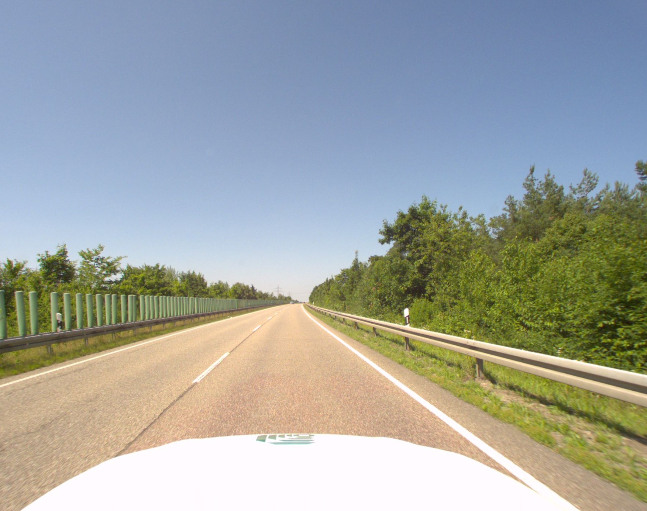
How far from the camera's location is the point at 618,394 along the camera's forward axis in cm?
400

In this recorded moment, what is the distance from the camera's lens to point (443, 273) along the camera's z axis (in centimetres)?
2121

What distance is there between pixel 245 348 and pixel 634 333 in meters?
9.43

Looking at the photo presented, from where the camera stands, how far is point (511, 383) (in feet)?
21.0

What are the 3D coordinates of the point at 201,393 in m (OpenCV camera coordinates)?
(-2.04, 2.25, 5.51)

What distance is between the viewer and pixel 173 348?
1090cm

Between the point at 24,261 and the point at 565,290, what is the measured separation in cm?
2834

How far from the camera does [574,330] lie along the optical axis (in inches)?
373

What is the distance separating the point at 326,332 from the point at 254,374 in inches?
373

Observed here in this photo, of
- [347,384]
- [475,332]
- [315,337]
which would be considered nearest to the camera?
[347,384]

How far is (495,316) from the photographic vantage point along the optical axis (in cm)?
1185

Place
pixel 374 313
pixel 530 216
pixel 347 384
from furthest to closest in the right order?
pixel 530 216, pixel 374 313, pixel 347 384

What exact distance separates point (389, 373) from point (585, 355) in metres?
4.67

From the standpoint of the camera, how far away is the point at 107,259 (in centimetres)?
3037

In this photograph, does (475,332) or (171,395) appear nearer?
(171,395)

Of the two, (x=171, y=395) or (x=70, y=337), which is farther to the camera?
(x=70, y=337)

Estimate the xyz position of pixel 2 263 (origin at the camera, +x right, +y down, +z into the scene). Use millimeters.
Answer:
(-20863, 394, 20906)

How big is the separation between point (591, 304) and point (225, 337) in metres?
11.8

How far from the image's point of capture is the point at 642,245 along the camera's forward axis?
913cm

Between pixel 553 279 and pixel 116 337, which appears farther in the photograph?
pixel 116 337

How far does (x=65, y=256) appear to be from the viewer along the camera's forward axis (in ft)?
67.4

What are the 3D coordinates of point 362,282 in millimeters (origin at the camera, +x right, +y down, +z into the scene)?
(3203, 2395, 32120)

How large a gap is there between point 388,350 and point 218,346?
18.4ft
